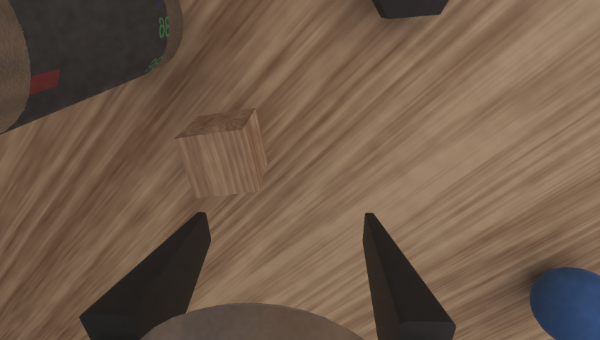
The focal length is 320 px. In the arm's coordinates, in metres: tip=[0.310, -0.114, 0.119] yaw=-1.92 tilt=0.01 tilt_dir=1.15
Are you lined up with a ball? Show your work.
Ball: at (567, 303)
Where the gripper would land: (291, 183)
Offset right in the image ≈ 0.143 m
Offset up in the image ≈ -0.053 m
Image right, in the arm's axes = (cos(yaw), sin(yaw)) = (cos(-1.92), sin(-1.92)) = (-0.342, -0.940)
Image up, in the arm's axes = (-sin(yaw), cos(yaw)) = (0.940, -0.342)
Move = offset right * image right + offset up * image up = 0.143 * (-0.342, -0.940) + (-0.053) * (0.940, -0.342) = (-0.099, -0.116) m
Goal = tip + move = (0.310, -0.114) + (-0.099, -0.116) = (0.211, -0.230) m
Distance to move = sqrt((-0.099)^2 + (-0.116)^2) = 0.153 m
Lined up (within 0.02 m)? 0.153 >= 0.02, so no
